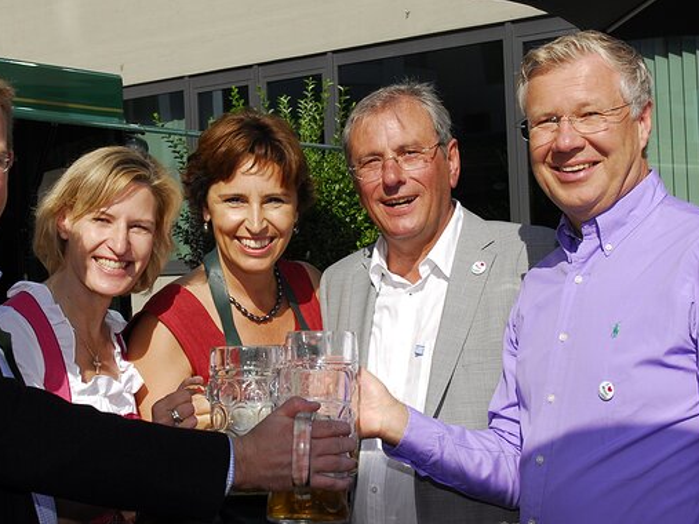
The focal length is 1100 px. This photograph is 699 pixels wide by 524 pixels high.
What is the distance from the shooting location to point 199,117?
37.7 feet

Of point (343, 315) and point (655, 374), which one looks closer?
point (655, 374)

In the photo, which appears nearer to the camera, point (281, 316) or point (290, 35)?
point (281, 316)

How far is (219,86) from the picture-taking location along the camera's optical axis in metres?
11.3

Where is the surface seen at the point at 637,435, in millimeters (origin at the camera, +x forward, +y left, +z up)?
(2205, -568, -342)

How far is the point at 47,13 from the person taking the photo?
1250cm

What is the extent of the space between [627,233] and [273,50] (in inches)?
349

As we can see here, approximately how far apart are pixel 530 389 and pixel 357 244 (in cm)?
528

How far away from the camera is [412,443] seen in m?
2.49

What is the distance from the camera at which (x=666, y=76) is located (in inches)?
366

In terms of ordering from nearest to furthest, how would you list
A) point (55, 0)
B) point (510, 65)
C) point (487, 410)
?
point (487, 410), point (510, 65), point (55, 0)

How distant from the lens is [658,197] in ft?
7.88

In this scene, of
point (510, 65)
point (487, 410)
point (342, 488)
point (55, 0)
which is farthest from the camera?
point (55, 0)

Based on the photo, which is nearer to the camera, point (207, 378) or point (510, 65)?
point (207, 378)

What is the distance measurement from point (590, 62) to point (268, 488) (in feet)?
3.76

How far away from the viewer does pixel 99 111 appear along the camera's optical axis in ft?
24.2

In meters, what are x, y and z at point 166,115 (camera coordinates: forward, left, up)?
(11.76, 1.97, 1.58)

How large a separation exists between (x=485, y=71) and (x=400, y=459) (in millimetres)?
7715

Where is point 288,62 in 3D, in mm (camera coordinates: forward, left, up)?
(10858, 599, 1960)

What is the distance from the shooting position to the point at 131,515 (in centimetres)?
267

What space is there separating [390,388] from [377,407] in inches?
15.5

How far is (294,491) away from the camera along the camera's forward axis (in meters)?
2.11

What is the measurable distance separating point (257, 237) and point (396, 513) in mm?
833
